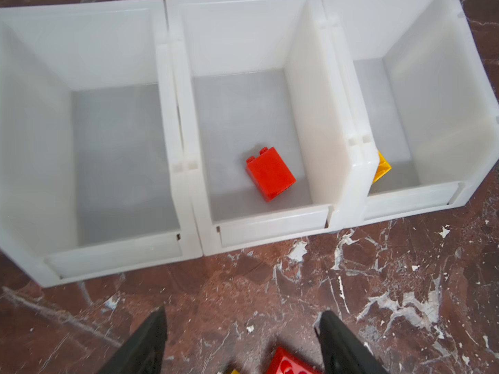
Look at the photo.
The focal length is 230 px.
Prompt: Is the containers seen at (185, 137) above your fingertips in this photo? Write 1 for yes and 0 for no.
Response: 1

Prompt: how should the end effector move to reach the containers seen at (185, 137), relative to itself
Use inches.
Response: left by 1.4 inches, up by 1.9 inches, forward by 3.6 inches

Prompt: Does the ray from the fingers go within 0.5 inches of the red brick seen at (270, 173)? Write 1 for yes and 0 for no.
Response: 0

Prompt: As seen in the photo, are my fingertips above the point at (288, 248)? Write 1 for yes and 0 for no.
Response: 0

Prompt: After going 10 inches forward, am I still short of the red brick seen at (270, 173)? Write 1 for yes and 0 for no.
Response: 0

